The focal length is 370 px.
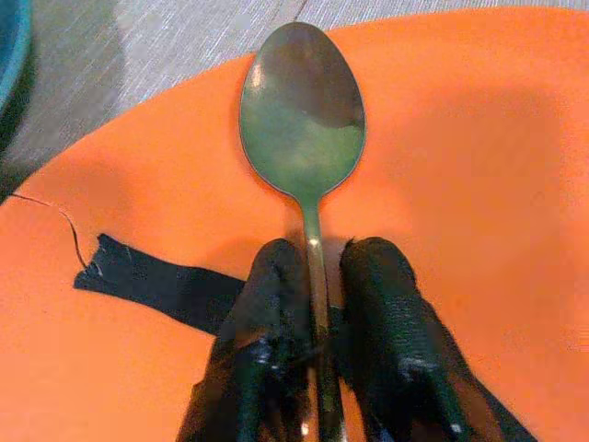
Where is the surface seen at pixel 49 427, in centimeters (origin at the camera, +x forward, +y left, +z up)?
(9.4, 6.2, -5.3)

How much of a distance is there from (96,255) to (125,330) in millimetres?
24

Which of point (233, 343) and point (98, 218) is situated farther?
point (98, 218)

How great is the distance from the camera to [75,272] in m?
0.108

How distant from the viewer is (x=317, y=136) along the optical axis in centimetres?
10.9

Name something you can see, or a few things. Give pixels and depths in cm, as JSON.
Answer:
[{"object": "spoon", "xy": [304, 121], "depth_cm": 11.0}]

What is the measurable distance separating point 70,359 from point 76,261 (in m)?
0.027

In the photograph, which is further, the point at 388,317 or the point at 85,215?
the point at 85,215

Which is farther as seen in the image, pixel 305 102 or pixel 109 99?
pixel 109 99

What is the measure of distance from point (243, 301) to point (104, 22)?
13.6 centimetres

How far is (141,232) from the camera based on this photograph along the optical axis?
0.362ft

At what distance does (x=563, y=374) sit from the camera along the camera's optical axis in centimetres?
8.9

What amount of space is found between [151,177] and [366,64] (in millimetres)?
77

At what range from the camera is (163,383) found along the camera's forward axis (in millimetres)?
100

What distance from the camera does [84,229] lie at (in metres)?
0.110

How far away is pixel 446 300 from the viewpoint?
99mm

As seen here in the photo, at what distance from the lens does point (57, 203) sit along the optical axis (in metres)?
0.110

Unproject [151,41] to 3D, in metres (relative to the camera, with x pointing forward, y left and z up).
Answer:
(0.147, 0.057, 0.069)
